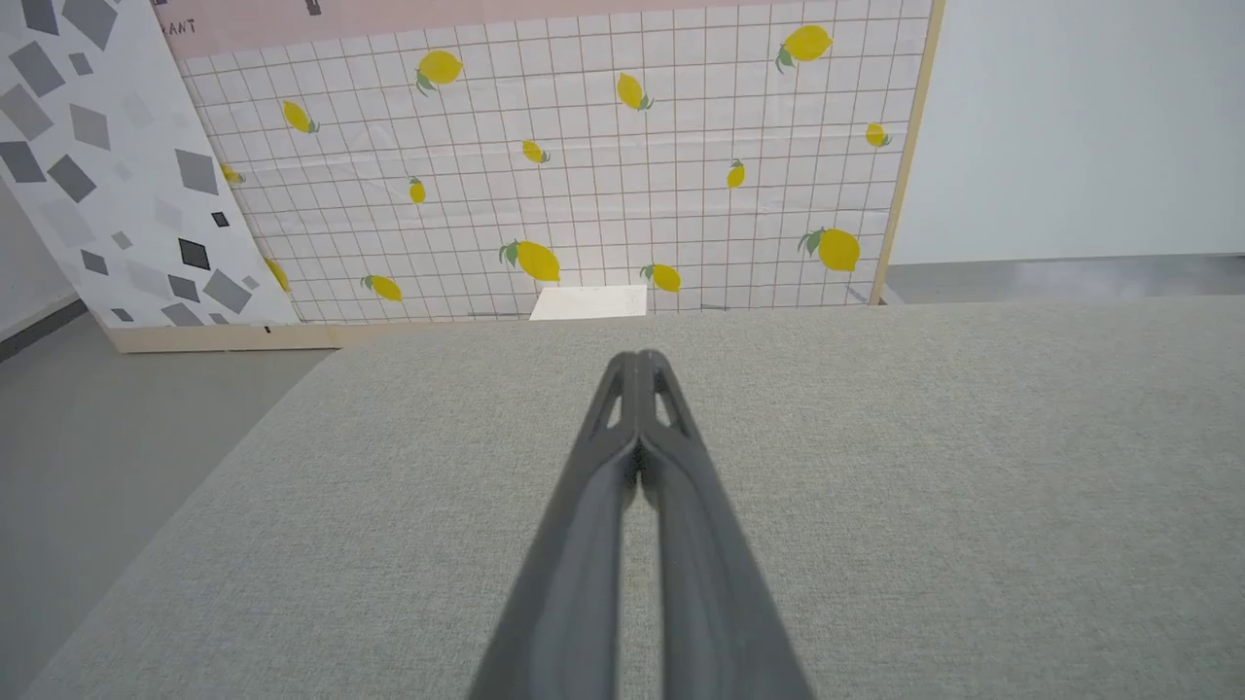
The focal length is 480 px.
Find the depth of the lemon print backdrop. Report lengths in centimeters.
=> Around 87.7 cm.
